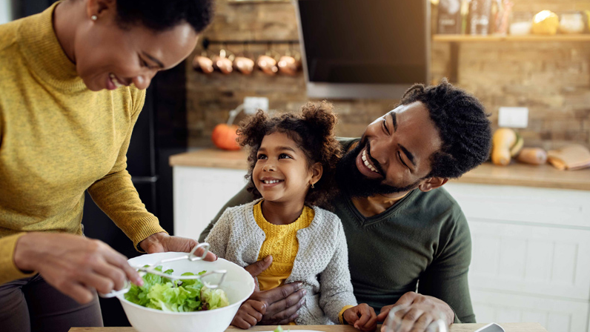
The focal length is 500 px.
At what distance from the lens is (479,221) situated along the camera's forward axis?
2347mm

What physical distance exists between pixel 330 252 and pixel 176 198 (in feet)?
5.39

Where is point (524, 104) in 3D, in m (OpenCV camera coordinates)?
(1.28, -0.35, 2.85)

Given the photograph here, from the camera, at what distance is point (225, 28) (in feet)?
10.4

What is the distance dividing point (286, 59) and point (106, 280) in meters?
2.43

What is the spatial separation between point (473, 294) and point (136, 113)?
1.88 metres

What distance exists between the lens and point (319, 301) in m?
1.31

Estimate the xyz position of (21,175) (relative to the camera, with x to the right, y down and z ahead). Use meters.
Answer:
(-0.49, 0.02, 0.89)

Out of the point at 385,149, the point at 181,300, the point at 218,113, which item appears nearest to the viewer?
the point at 181,300

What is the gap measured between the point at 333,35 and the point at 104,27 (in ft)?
6.81

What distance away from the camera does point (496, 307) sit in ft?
7.80

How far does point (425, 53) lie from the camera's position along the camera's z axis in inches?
104

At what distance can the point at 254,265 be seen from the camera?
1.25 metres

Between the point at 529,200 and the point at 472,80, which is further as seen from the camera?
the point at 472,80

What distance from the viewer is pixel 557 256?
2270mm

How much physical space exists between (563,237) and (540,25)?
107 centimetres

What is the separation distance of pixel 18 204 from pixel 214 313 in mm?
476

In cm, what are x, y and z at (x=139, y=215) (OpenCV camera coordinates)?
(-37, 12, 118)

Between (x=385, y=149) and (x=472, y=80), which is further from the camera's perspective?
(x=472, y=80)

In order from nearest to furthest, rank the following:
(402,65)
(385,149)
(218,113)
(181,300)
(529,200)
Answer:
1. (181,300)
2. (385,149)
3. (529,200)
4. (402,65)
5. (218,113)

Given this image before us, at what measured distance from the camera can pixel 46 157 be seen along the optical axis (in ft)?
2.98

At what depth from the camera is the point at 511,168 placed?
99.2 inches
